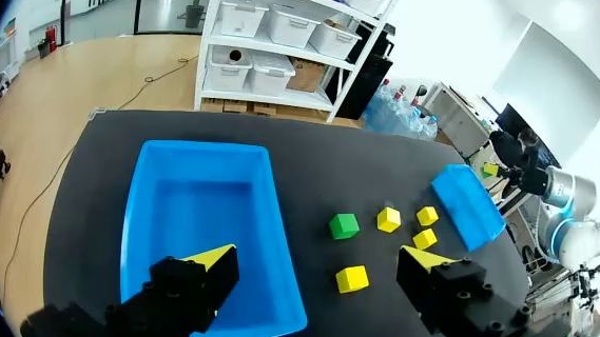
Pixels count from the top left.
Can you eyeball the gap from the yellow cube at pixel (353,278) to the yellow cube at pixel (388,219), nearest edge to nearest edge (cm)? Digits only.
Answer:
10.5
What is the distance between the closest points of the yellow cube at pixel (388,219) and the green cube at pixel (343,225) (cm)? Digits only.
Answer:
6.5
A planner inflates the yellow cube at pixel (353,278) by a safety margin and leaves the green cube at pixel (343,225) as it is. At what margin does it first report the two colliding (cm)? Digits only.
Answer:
5.2
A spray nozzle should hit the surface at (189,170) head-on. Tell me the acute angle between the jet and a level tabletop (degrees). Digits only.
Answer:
3
